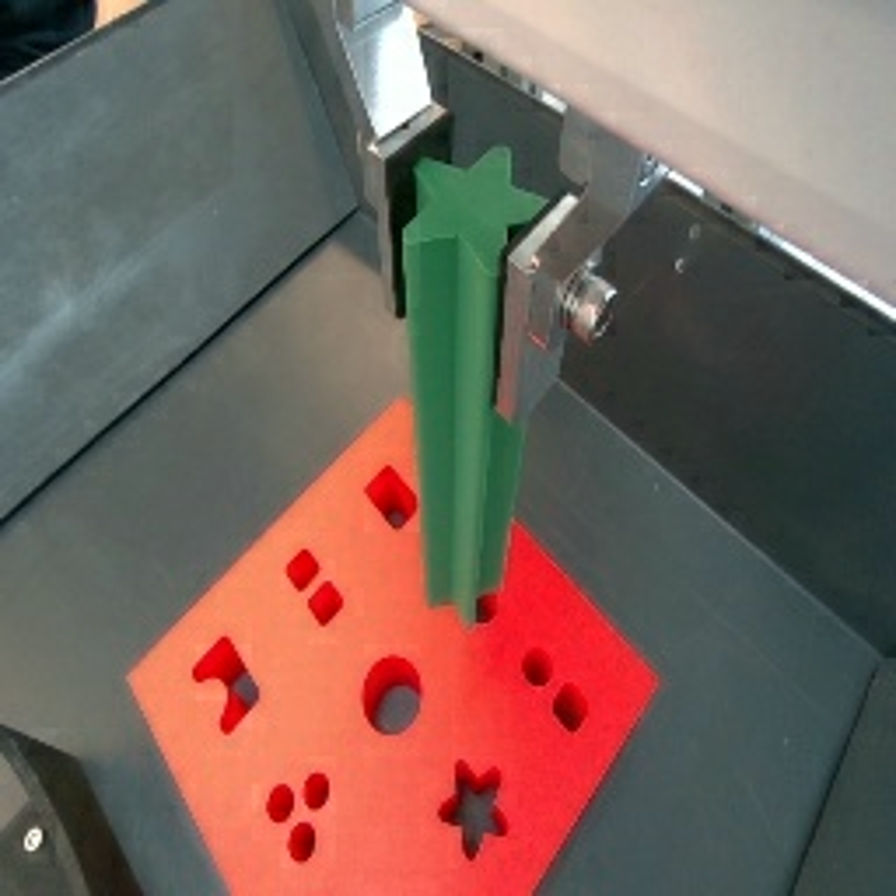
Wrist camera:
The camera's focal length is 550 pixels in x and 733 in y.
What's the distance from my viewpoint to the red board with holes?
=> It's about 318 millimetres away.
